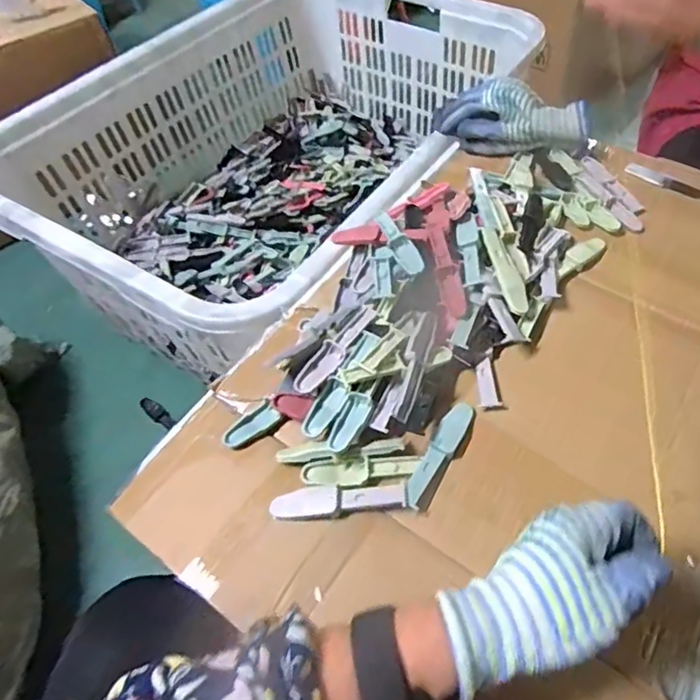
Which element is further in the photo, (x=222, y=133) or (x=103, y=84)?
(x=222, y=133)

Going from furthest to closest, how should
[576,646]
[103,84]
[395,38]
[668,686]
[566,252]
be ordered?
[395,38] > [103,84] > [566,252] > [668,686] > [576,646]

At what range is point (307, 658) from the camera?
0.30 meters

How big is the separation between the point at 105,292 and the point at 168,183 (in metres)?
0.32

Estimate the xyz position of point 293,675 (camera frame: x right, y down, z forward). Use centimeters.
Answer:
(-2.3, 15.1, 29.3)

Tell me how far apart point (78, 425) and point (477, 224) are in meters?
0.81

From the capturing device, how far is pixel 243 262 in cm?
106.5

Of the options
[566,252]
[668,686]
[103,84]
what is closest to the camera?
[668,686]

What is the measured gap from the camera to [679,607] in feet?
1.30

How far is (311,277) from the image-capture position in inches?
24.98

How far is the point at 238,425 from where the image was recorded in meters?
0.52

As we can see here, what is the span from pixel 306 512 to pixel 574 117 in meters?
0.56

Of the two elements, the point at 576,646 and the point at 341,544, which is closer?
the point at 576,646

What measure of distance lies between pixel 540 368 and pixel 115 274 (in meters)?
0.44

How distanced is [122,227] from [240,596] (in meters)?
0.82

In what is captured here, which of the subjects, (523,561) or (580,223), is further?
(580,223)

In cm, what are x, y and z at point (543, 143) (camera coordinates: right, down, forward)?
(24.9, -26.5, 67.4)

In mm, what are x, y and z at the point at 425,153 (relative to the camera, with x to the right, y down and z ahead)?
(104, -266, 732)

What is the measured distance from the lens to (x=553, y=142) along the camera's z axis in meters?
0.67

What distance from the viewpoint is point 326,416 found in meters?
0.50

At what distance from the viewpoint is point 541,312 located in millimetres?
547

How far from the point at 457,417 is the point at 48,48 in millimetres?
1125

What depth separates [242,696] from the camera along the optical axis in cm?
29.2
